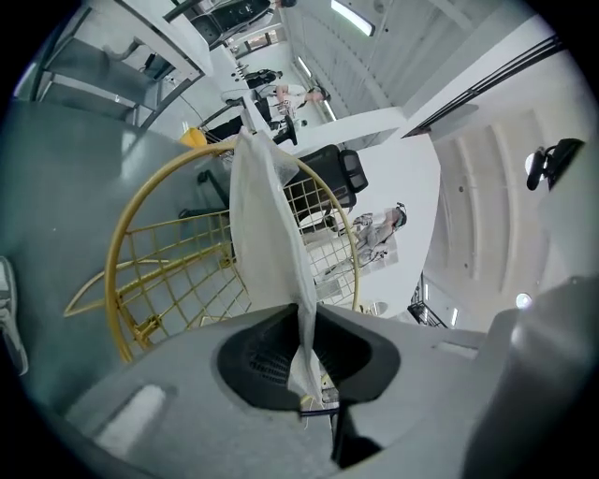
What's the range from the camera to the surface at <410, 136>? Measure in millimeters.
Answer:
approx. 2208 mm
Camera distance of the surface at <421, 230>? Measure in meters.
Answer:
approx. 2.462 m
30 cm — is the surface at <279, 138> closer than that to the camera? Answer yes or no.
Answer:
no
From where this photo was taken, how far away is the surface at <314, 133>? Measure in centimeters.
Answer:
approx. 152.3 cm
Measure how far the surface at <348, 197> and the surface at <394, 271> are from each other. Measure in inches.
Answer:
approx. 98.0 in
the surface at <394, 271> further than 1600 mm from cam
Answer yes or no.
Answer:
yes
